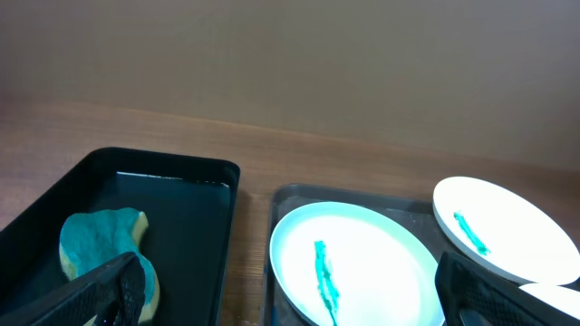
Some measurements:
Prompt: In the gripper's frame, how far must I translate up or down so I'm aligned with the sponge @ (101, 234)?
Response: Down 101 millimetres.

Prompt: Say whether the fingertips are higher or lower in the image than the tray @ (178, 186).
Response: Lower.

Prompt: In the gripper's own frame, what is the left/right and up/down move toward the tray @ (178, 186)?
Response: Left 149 millimetres, then down 127 millimetres.

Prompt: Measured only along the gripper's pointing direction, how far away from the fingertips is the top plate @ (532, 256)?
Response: 221 millimetres.

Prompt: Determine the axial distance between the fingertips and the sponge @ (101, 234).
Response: 136 millimetres.

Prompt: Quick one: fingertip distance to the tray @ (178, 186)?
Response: 330 millimetres.

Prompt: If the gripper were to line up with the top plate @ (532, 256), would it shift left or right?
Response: Right.

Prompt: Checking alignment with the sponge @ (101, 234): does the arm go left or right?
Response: Left.

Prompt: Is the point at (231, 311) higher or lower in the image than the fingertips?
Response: Lower.

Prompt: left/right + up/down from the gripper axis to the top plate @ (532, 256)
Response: Right 319 millimetres, then down 207 millimetres.

